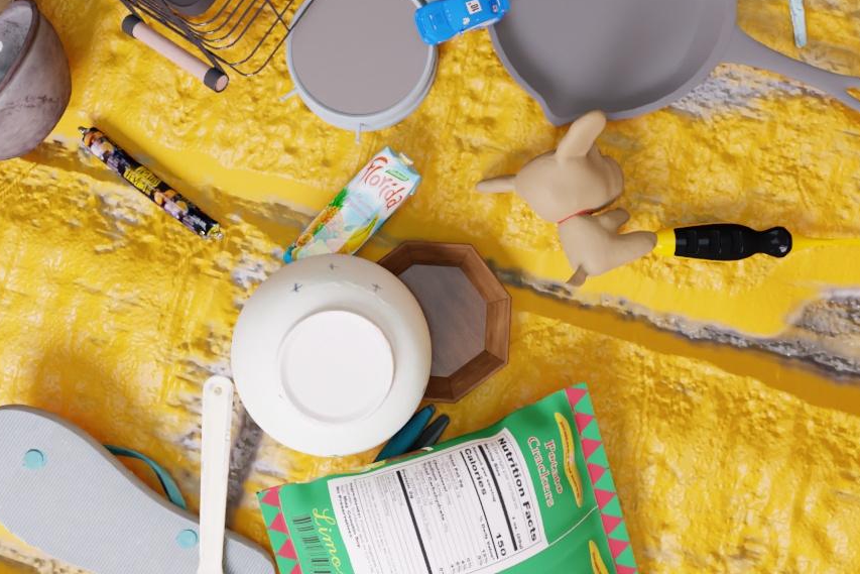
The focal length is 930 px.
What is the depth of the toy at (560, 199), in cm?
69.8
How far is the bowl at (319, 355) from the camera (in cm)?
67.5
